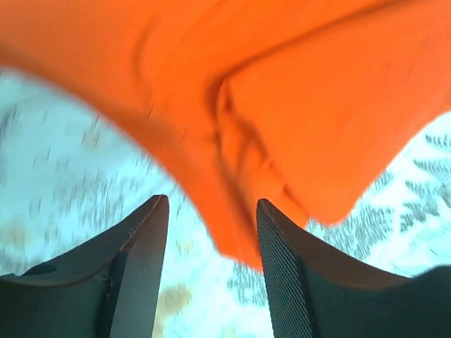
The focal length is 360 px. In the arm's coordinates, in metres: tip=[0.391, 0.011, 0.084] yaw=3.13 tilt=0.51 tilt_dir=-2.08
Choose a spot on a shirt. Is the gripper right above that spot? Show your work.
Shirt: pixel (292, 77)
Where the gripper would land: (184, 153)
Gap right in the picture ≈ 0.057 m
Gap up in the picture ≈ 0.041 m
Picture right, in the arm's axes = (cos(yaw), sin(yaw)) = (cos(3.13), sin(3.13)) = (-1.000, 0.012)
Picture up, in the arm's axes = (-sin(yaw), cos(yaw)) = (-0.012, -1.000)
Move = gap right · picture right + gap up · picture up = 0.057 · (-1.000, 0.012) + 0.041 · (-0.012, -1.000) = (-0.057, -0.040) m
Target = tip + move = (0.391, 0.011) + (-0.057, -0.040) = (0.334, -0.029) m
Length of the move = √((-0.057)² + (-0.040)²) = 0.070 m
Lined up (within 0.02 m)? 0.070 ≥ 0.02, so no
